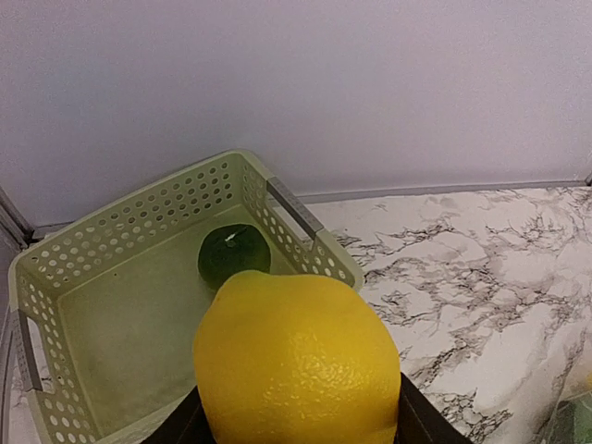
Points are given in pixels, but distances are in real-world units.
Question: need distance the spot at pixel (33, 284) to the spot at pixel (139, 136)
Answer: 20.4 cm

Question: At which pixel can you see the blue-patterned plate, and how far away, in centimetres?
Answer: blue-patterned plate not visible

Question: Where in the image do you see a lemon, and how far from the camera (in centimetres)?
Answer: (296, 362), 6.3 cm

Question: Let me know the depth of the spot at pixel (48, 322).
Answer: 24.0 cm

